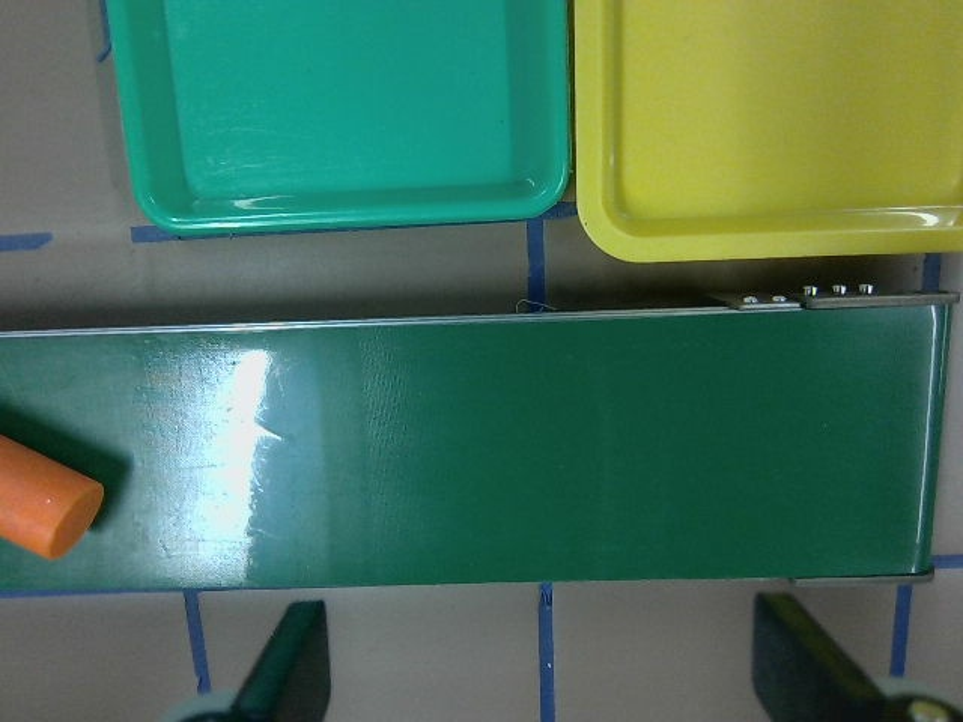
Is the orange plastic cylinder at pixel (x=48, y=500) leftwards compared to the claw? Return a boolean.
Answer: True
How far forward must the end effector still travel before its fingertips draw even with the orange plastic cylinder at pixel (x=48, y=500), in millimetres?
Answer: 202
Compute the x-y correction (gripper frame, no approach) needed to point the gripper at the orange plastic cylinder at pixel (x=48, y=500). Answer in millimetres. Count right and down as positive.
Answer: (-241, 38)
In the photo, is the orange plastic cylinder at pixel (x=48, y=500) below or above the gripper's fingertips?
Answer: Above
